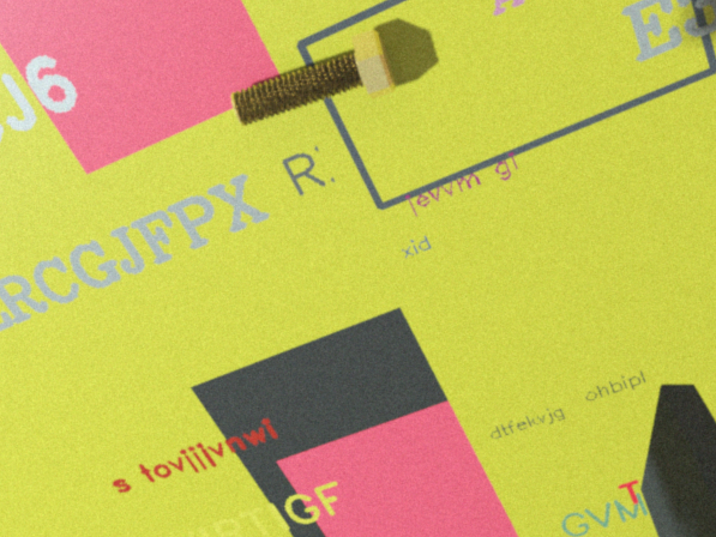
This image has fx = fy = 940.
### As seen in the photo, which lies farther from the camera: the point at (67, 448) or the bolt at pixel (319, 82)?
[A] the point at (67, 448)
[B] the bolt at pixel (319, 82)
A

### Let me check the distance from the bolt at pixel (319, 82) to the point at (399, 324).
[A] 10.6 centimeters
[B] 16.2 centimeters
A

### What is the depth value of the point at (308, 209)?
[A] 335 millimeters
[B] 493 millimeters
A

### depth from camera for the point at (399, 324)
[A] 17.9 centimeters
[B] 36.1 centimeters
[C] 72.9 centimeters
B

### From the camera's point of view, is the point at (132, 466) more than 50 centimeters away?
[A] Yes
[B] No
B

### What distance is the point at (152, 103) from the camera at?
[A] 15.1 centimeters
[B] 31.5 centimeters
B

